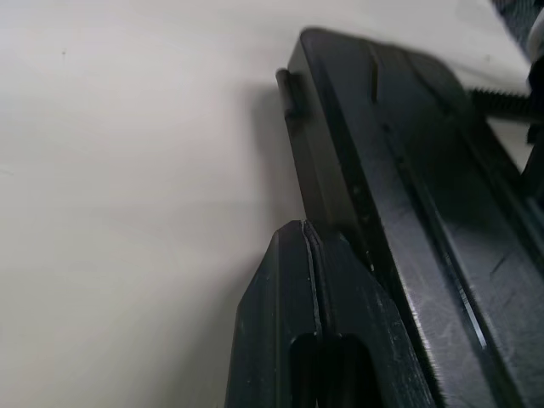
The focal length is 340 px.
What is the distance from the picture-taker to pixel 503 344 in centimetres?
7.2

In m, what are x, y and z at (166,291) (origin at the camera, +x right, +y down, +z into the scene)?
(-0.028, 0.023, 0.090)

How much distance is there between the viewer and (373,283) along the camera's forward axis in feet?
0.22

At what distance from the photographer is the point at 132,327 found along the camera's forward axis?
0.08m

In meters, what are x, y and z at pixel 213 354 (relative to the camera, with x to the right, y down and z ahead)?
(-0.014, 0.037, 0.083)

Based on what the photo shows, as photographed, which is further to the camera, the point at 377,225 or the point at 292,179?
the point at 292,179

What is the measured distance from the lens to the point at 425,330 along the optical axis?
69 millimetres

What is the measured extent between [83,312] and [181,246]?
2.9 cm

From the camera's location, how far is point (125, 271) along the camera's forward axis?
0.09m

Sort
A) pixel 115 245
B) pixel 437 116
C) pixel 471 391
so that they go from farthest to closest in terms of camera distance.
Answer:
pixel 437 116
pixel 115 245
pixel 471 391

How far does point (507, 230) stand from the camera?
94 millimetres

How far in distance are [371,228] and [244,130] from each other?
0.07 m

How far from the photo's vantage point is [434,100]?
126 mm

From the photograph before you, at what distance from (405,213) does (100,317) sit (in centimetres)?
8.0

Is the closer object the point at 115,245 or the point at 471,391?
the point at 471,391

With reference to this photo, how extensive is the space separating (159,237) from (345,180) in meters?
0.06

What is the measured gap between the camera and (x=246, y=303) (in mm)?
66

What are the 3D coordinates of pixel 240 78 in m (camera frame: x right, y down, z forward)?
(-0.014, -0.057, 0.150)

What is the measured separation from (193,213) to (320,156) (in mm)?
43

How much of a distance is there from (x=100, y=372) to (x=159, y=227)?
4.0 cm

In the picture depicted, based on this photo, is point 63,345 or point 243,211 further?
point 243,211

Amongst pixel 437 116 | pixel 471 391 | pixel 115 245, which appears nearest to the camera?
pixel 471 391

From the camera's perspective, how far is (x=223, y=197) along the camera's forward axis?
0.367 ft
